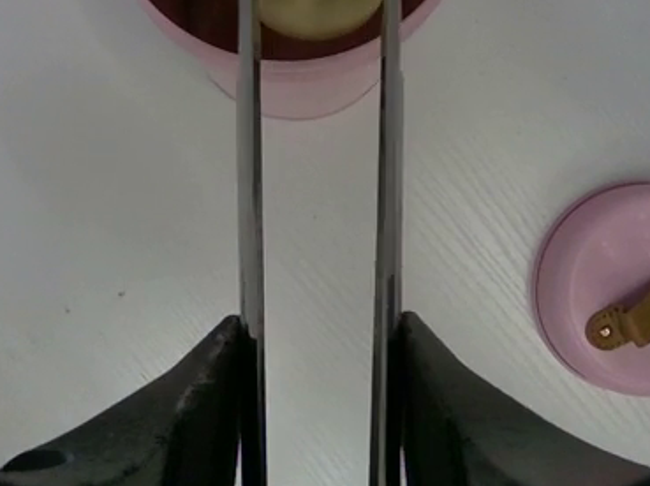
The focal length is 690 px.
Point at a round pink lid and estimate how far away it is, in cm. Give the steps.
Position in the image: (608, 252)
Opposite edges: (644, 184), (644, 395)
Size in pixels = 395 - 184 = 211 px
Actual size ≈ 10.4 cm
Depth = focal length · actual size / size in pixels = 690 · 10.4 / 211 = 34.0 cm
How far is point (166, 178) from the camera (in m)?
0.35
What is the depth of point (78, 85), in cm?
34.1
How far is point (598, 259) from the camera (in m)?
0.33
